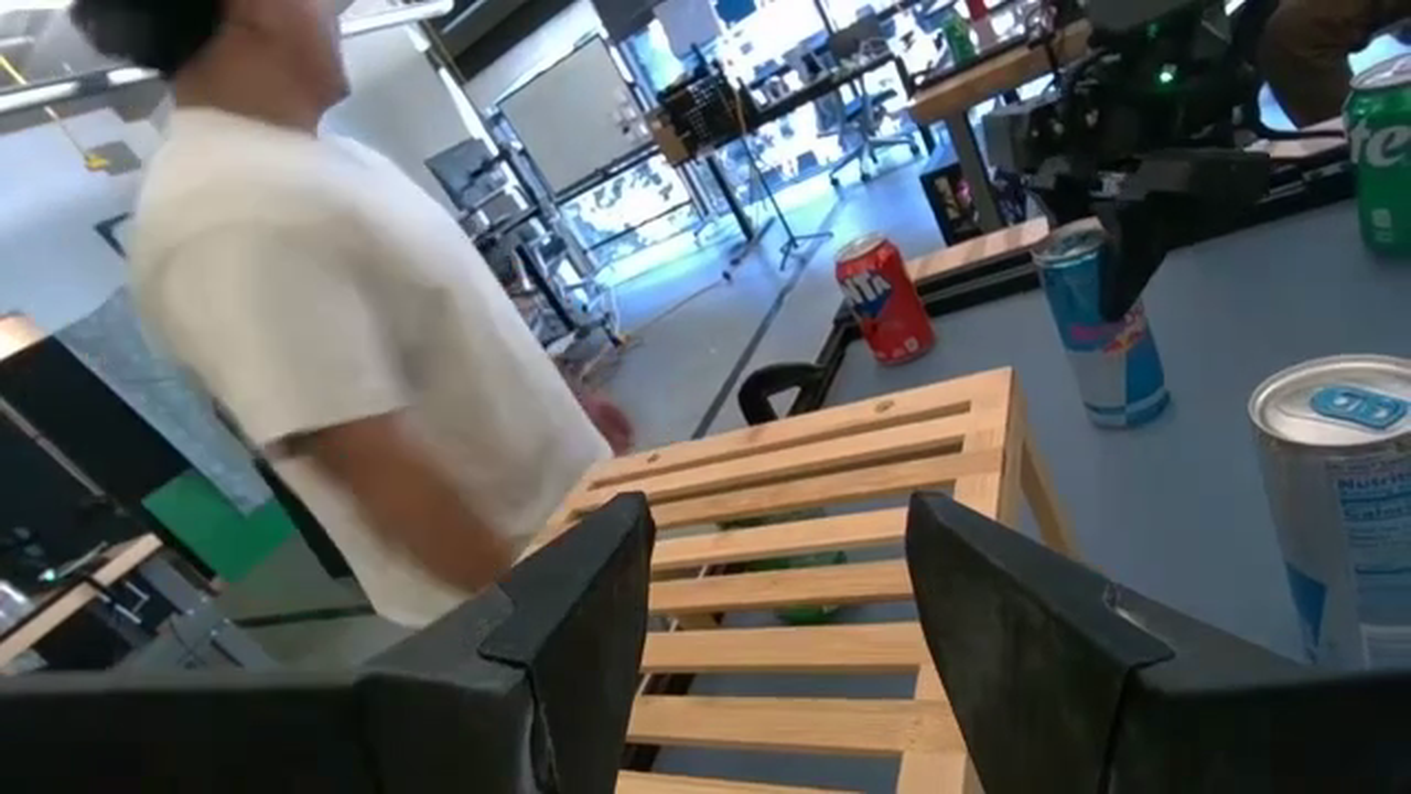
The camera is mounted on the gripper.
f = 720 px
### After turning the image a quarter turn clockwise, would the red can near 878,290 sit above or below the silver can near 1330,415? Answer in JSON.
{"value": "above"}

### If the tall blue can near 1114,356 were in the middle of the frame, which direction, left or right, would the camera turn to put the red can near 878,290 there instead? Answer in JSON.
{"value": "left"}

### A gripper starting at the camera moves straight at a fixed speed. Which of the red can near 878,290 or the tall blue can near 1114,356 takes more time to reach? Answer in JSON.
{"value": "the red can"}

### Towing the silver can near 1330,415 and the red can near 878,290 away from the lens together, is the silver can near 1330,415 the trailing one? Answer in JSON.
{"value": "yes"}

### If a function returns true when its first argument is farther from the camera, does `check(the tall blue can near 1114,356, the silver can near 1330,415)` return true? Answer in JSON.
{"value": "yes"}

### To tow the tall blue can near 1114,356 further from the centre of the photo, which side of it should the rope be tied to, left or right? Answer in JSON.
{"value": "right"}

